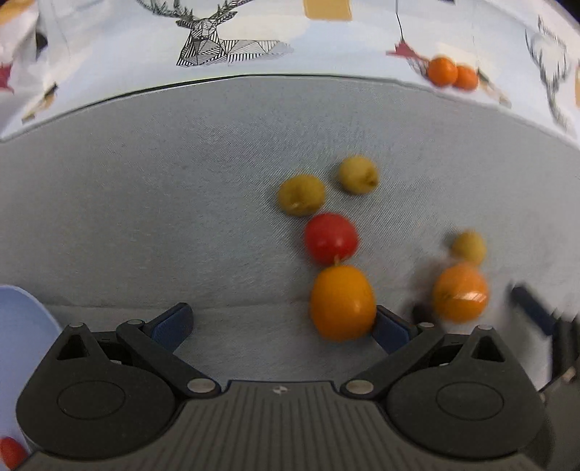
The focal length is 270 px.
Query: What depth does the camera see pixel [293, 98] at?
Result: 8.1 in from the camera.
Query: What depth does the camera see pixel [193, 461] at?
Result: 1.4 in from the camera.
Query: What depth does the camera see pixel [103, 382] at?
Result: 2.0 in from the camera.
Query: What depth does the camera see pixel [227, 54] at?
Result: 8.9 in from the camera.
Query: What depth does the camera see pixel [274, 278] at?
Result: 6.1 in from the camera.
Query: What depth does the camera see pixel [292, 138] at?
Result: 7.5 in from the camera.
